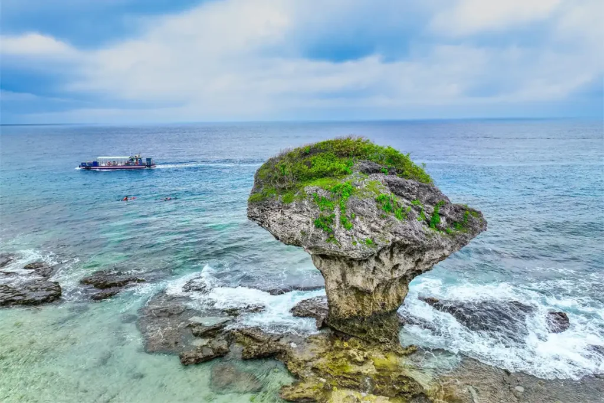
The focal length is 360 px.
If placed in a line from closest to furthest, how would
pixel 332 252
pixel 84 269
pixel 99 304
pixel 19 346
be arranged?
pixel 332 252 < pixel 19 346 < pixel 99 304 < pixel 84 269

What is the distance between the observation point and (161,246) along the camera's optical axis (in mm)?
37250

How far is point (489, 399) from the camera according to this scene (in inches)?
683

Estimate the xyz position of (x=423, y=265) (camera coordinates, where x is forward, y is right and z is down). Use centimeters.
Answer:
(1956, 664, 351)

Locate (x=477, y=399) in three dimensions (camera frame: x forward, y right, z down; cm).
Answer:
(1738, 850, 957)

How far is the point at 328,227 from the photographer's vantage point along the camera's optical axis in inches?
704

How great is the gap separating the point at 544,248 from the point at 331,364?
27.8m

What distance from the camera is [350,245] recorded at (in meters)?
17.4

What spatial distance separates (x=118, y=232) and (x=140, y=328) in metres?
21.3

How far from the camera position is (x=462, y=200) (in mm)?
50781

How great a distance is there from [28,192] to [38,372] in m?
51.8

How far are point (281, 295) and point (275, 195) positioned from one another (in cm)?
1029

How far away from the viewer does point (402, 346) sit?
21.0 meters

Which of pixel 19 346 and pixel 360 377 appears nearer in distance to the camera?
pixel 360 377

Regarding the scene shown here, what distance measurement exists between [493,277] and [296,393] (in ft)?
67.3

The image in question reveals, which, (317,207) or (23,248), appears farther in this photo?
(23,248)

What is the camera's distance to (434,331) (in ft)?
73.2

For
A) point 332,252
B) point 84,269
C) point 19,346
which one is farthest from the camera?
point 84,269

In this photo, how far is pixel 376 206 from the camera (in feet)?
58.5

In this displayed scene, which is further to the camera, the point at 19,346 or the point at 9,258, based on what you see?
the point at 9,258

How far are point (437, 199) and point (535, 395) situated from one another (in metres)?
10.7

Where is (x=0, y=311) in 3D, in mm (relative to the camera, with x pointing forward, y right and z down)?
(25406, -21322, 7810)

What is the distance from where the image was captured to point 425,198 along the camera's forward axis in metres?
19.3
